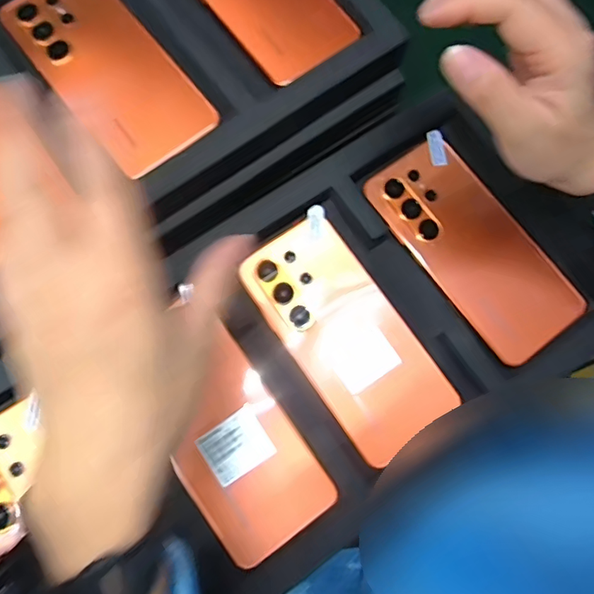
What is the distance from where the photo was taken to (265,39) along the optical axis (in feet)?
1.173

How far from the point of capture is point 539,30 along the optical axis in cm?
22.2

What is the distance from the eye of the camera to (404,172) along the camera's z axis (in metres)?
0.372

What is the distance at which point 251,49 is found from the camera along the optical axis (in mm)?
354

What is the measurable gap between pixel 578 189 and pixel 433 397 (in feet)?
0.509

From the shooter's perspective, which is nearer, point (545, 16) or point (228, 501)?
point (545, 16)

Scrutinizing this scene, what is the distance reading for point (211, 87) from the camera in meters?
0.341

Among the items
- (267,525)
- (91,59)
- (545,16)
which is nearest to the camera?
(545,16)

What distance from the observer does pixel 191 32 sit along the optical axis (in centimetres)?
35.0

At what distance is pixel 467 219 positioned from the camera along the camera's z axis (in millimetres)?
365

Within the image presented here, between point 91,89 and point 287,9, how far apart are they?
154mm

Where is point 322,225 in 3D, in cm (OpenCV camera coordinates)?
(1.9, -5.2, 36.0)

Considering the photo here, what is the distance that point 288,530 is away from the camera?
1.024 ft

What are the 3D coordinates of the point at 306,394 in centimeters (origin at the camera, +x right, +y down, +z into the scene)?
(0.6, 6.5, 33.0)

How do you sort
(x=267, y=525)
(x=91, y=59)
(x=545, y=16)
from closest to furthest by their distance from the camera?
(x=545, y=16) → (x=267, y=525) → (x=91, y=59)

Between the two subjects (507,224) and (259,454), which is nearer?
(259,454)

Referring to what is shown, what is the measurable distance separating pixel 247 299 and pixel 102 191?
0.572ft

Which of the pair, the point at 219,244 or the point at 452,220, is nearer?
the point at 219,244

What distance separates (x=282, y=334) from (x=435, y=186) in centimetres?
16.2

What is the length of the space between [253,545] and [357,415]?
4.11 inches

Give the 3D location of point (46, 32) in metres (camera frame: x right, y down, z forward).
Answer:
(-0.178, -0.188, 0.349)

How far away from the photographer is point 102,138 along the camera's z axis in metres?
0.331

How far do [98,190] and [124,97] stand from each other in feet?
0.648
